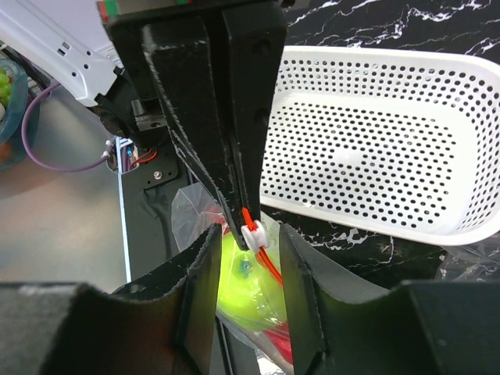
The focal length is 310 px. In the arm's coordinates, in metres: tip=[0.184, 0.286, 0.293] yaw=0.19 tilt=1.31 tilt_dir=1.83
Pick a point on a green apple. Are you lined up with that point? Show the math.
Green apple: pixel (251, 298)
Where the gripper would land if lowered straight down: (257, 239)
Gap right in the picture ~ -0.018 m
Gap up in the picture ~ -0.025 m
Picture right, in the arm's axes = (cos(yaw), sin(yaw)) = (cos(0.19), sin(0.19)) = (0.982, 0.189)
Picture up, in the arm's axes = (-sin(yaw), cos(yaw)) = (-0.189, 0.982)
Move = gap right * picture right + gap up * picture up = -0.018 * (0.982, 0.189) + (-0.025) * (-0.189, 0.982) = (-0.013, -0.028) m
Goal = tip + move = (0.184, 0.286) + (-0.013, -0.028) = (0.171, 0.258) m
Distance to move = sqrt((-0.013)**2 + (-0.028)**2) = 0.031 m
Lined up (within 0.02 m)? 0.031 >= 0.02, so no
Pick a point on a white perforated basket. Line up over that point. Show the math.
White perforated basket: pixel (383, 144)
Where the gripper would land if lowered straight down: (257, 239)
Gap right in the picture ~ 0.126 m
Gap up in the picture ~ 0.198 m
Picture right, in the arm's axes = (cos(yaw), sin(yaw)) = (cos(0.19), sin(0.19)) = (0.982, 0.189)
Picture up, in the arm's axes = (-sin(yaw), cos(yaw)) = (-0.189, 0.982)
Move = gap right * picture right + gap up * picture up = 0.126 * (0.982, 0.189) + 0.198 * (-0.189, 0.982) = (0.086, 0.218) m
Goal = tip + move = (0.184, 0.286) + (0.086, 0.218) = (0.270, 0.504) m
Distance to move = sqrt(0.086**2 + 0.218**2) = 0.234 m
Lined up to begin with (within 0.02 m)? 0.234 >= 0.02, so no
